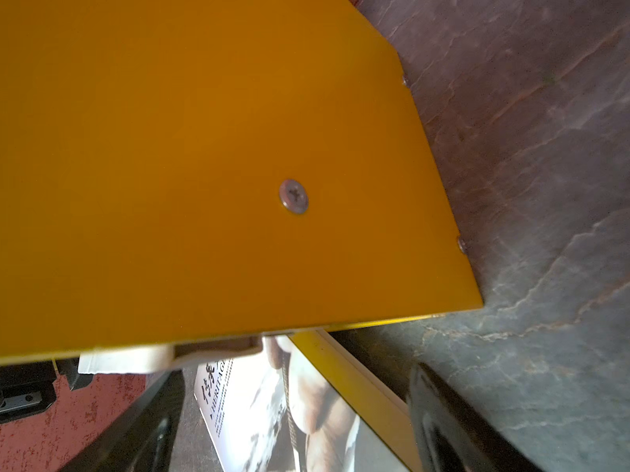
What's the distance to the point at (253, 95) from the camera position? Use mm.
Estimated at 84 millimetres.
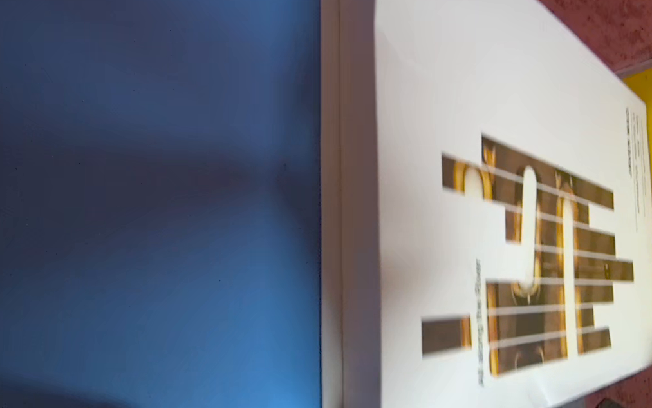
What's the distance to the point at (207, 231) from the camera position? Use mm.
Estimated at 118 millimetres.
